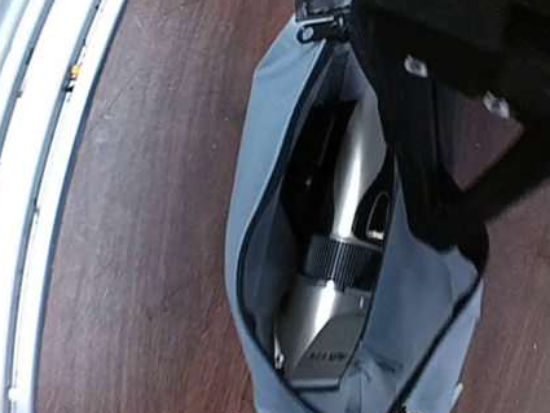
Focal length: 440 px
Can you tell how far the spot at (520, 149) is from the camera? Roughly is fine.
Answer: 8 centimeters.
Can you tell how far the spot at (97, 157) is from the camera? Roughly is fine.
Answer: 22 centimeters.
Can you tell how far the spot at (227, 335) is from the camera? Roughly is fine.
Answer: 23 centimeters.
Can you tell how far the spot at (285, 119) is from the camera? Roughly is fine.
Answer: 14 centimeters.
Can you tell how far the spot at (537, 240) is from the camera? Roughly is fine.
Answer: 26 centimeters.
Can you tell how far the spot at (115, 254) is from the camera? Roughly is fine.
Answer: 22 centimeters.
